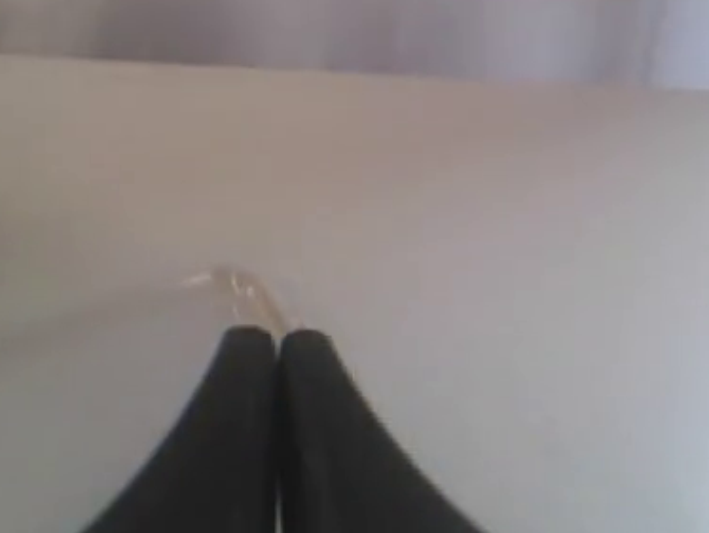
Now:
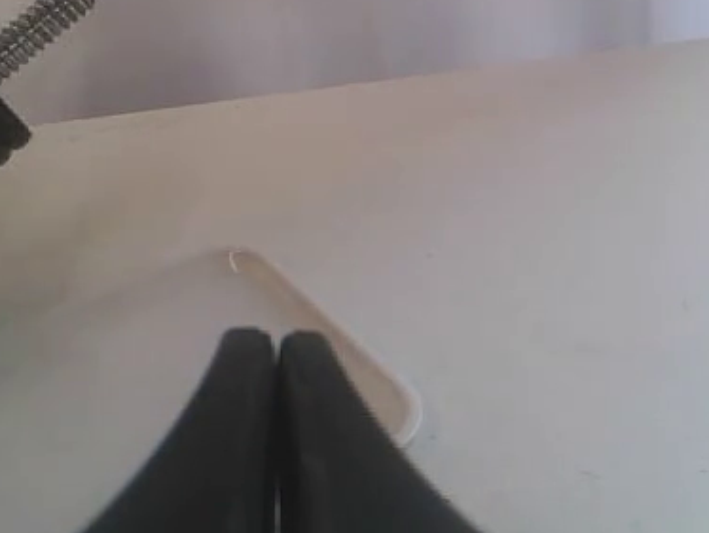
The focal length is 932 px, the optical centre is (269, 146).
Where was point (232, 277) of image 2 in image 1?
[232, 288]
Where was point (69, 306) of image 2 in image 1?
[78, 290]
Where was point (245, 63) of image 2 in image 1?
[262, 36]
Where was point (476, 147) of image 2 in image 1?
[472, 178]
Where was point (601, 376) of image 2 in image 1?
[550, 462]
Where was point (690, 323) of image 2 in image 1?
[634, 420]
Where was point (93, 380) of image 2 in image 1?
[100, 380]
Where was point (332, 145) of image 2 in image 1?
[337, 147]
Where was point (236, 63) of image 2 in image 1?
[253, 34]
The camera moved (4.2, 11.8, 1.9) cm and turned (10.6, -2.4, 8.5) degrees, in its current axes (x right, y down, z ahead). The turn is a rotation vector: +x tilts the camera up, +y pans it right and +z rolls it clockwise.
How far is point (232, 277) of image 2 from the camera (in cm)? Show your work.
In image 1: (232, 288)
Lens distortion: small
With the camera's turn undone = (232, 288) rotated by (-10.6, 2.4, -8.5) degrees = (306, 472)
Disparity in y = 472 − 277 = 195 px
Pixels from centre = 472 − 146 = 326 px
Depth = (focal length × move down − pixels from centre × move ahead) ÷ disparity = (932 × 11.8 − 326 × 1.9) ÷ 195 = (10997.6 − 619.4) ÷ 195 = 10378.2 ÷ 195 = 53.2 cm
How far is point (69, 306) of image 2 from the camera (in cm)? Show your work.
In image 1: (78, 290)
Lens distortion: small
With the camera's turn undone = (78, 290) rotated by (-10.6, 2.4, -8.5) degrees = (147, 497)
Disparity in y = 497 − 306 = 191 px
Pixels from centre = 497 − 146 = 351 px
Depth = (focal length × move down − pixels from centre × move ahead) ÷ disparity = (932 × 11.8 − 351 × 1.9) ÷ 191 = (10997.6 − 666.9) ÷ 191 = 10330.7 ÷ 191 = 54.1 cm
